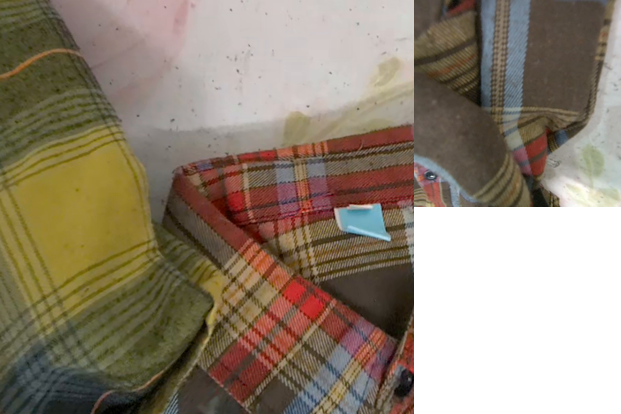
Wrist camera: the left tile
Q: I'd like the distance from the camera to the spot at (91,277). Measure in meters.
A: Somewhere near 0.197 m.
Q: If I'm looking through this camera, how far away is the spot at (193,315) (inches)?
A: About 7.9 in from the camera.
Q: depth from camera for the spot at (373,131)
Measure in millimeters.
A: The camera is 209 mm from the spot at (373,131).
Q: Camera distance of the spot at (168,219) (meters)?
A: I'd say 0.221 m.
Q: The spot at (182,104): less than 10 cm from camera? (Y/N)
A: N
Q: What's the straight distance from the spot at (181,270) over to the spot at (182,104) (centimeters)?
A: Approximately 8.1 cm.
